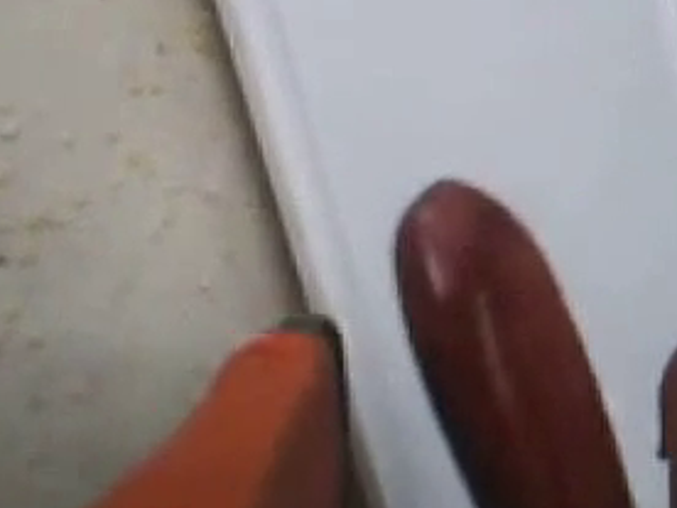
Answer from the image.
Is the surface at (602,30) set back farther from the camera than the surface at (145,168)? (yes/no)
=> yes
The surface at (273,374) and the surface at (23,13): which one is nearer to the camera?
=> the surface at (273,374)
Estimate the distance that separates the surface at (145,168) and the surface at (602,30). (in centimetres)
=> 13.5 cm
Does the gap between the lens and the surface at (11,457) exceed 6 cm? (yes/no)
=> yes
Is the camera more than 18 cm away from the surface at (33,487)? (yes/no)
=> no
How far are the surface at (11,457) and the surface at (33,487) from each other, in centimetres?
=> 0.4 cm
Length of the straight line joining the surface at (273,374) and the surface at (23,13), in centimetres?
=> 6.0 cm
distance camera the surface at (315,460)
(in centimetres)
=> 10.4 cm
